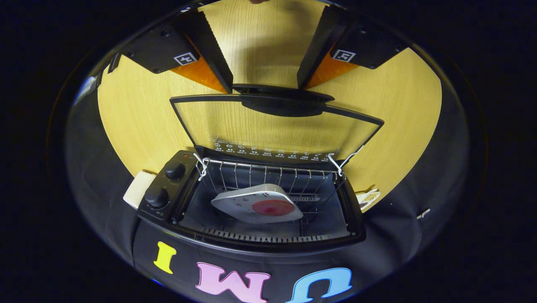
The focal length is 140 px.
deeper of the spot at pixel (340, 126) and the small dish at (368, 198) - The small dish at (368, 198)
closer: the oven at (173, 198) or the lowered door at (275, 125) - The oven
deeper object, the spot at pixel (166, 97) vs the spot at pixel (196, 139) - The spot at pixel (196, 139)
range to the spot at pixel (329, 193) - 9.2 inches
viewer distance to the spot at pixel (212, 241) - 4.6 inches
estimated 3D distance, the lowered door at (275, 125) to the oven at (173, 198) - 7.8 inches
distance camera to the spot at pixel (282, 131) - 8.6 inches
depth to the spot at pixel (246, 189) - 8.6 inches
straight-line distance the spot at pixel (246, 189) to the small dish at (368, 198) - 17.5 inches
